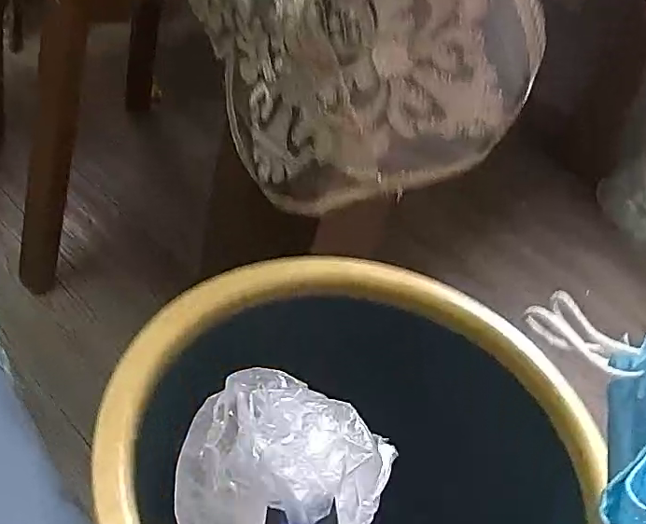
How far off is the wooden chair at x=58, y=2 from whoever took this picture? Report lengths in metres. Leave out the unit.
0.428
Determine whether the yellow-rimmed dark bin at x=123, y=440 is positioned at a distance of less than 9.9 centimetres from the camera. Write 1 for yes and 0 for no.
0
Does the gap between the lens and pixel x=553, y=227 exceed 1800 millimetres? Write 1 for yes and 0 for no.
0
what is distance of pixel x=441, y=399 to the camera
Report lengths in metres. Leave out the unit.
0.355
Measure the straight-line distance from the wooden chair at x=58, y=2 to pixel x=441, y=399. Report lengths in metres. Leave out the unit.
0.447
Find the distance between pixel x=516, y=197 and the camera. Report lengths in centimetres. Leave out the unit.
112.3
